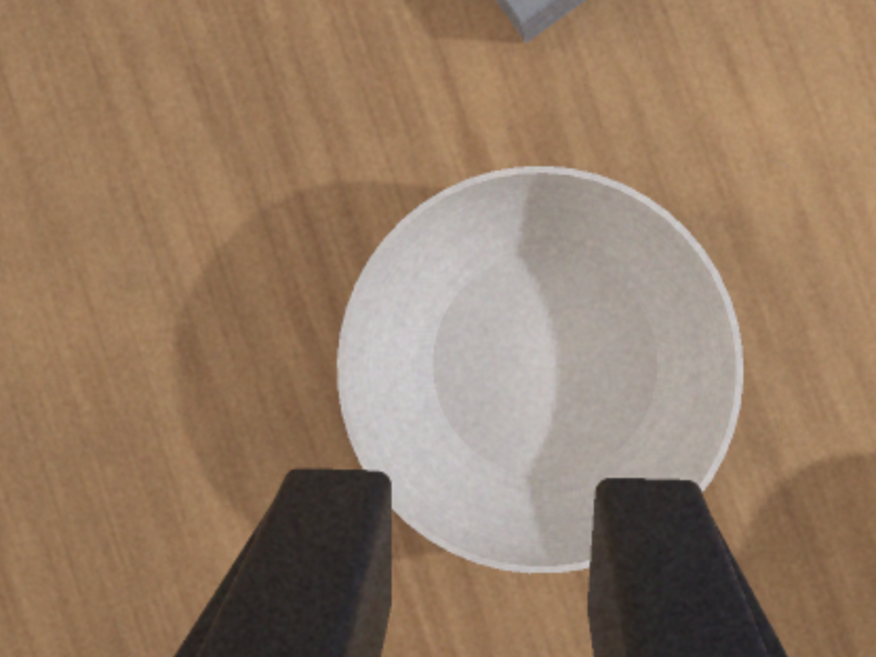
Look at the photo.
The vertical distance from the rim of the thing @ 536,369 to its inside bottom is 4.2 cm.
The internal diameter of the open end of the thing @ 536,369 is 13.8 cm.
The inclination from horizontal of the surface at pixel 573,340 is 0°.
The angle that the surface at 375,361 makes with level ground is 59°.
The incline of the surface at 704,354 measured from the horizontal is 55°.
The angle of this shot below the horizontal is 80°.
